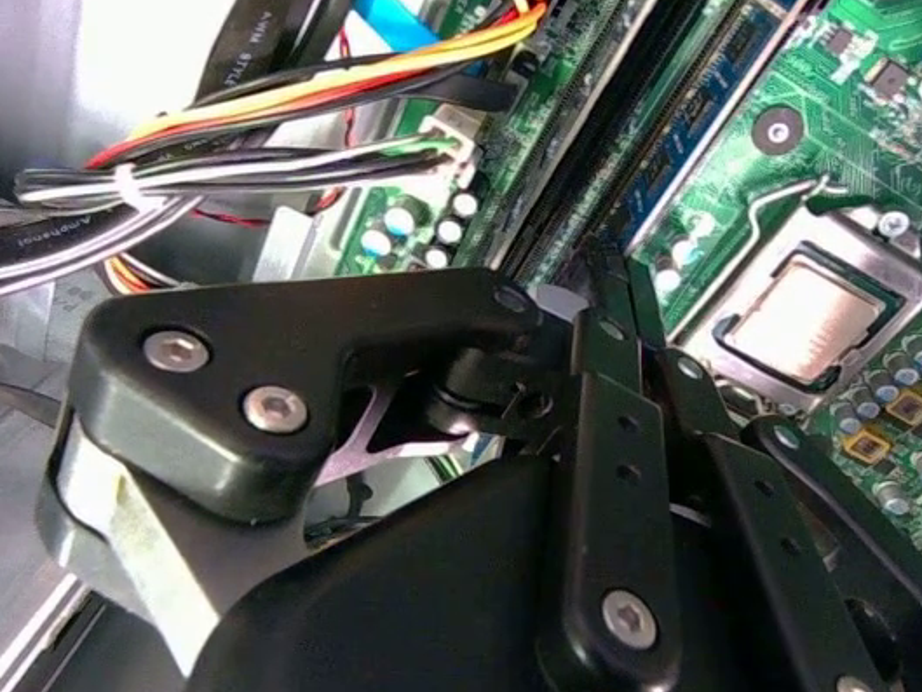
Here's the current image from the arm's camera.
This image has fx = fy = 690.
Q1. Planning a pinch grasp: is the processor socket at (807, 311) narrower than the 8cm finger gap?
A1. yes

